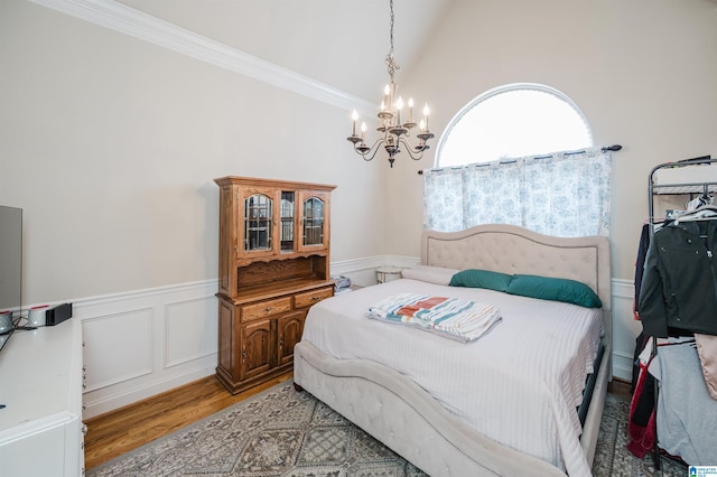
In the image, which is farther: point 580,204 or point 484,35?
point 484,35

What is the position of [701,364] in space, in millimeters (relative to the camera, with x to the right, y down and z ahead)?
(1905, 699, 1715)

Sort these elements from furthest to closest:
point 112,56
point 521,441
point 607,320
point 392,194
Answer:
point 392,194
point 607,320
point 112,56
point 521,441

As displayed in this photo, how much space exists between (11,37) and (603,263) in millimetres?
4714

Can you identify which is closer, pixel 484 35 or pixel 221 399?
pixel 221 399

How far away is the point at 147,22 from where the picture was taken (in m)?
2.42

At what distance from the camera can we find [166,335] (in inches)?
104

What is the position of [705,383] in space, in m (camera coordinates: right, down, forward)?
(1.93, 0.81, 1.72)

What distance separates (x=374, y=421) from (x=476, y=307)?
3.38 feet

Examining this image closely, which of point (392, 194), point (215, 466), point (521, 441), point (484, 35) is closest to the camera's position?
point (521, 441)

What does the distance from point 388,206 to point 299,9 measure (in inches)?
103

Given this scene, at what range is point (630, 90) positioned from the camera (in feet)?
8.87

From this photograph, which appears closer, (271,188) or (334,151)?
(271,188)

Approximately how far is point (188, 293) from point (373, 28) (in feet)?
11.0

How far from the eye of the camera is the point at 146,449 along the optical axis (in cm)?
198

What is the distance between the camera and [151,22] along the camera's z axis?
2.44m

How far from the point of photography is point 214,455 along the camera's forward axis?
1.94 m

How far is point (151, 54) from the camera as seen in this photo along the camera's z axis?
2488mm

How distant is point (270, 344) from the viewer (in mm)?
2850

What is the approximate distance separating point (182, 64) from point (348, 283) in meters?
2.75

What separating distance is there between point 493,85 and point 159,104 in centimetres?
339

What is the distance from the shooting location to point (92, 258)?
7.43 ft

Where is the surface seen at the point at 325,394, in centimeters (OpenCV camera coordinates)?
(-24, 116, 229)
